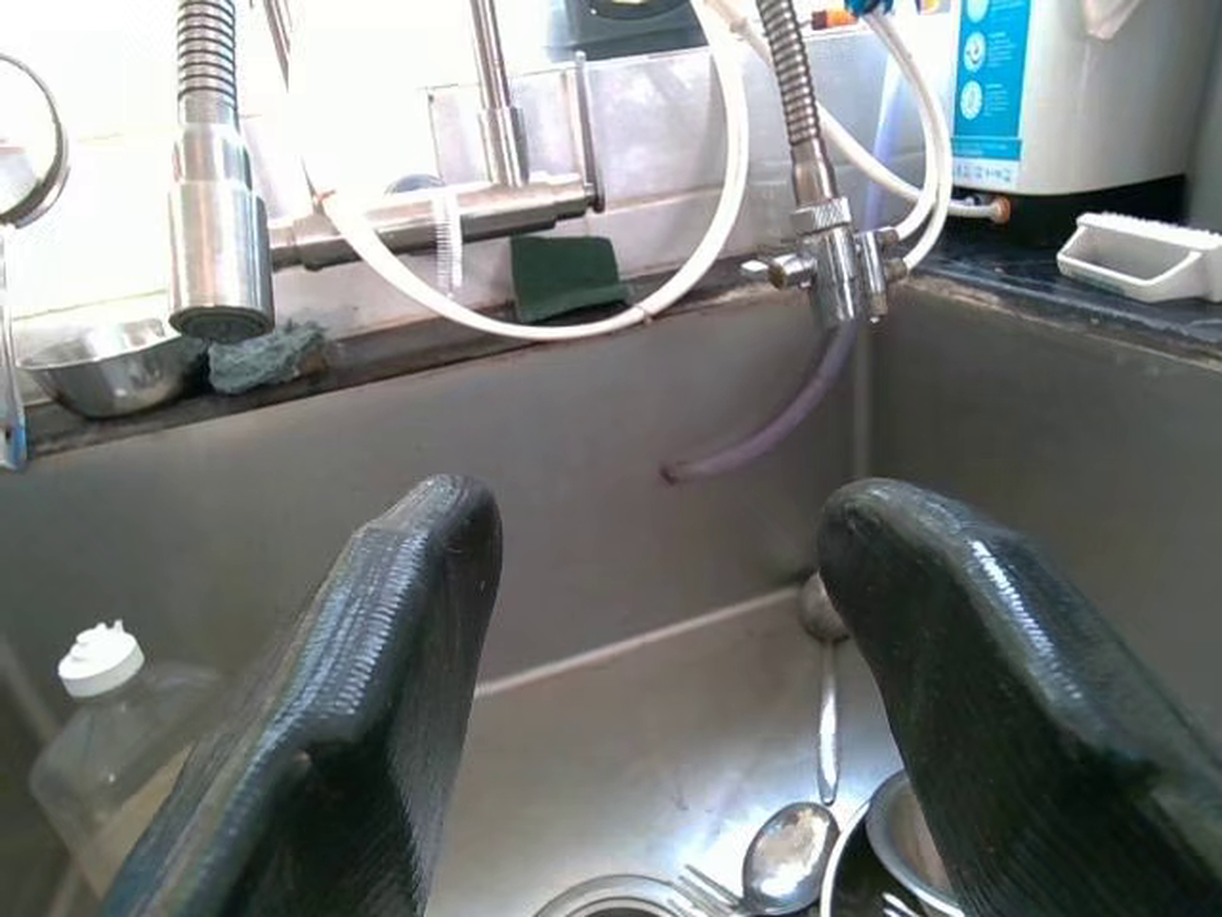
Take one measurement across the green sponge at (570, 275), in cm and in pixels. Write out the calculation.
Physical size ≈ 6.0 cm
Edges: (515, 280), (617, 272)
Size in pixels = √((617 − 515)² + (280 − 272)²) = 102 px
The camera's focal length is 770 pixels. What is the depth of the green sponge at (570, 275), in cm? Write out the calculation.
Distance = focal length × physical size / size in pixels = 770 × 6.0 / 102 = 45.3 cm
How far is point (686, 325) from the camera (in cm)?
43.3
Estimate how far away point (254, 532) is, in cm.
39.9
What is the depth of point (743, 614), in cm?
51.4
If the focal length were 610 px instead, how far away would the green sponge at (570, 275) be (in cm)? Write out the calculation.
Distance = focal length × physical size / size in pixels = 610 × 6.0 / 102 = 35.9 cm
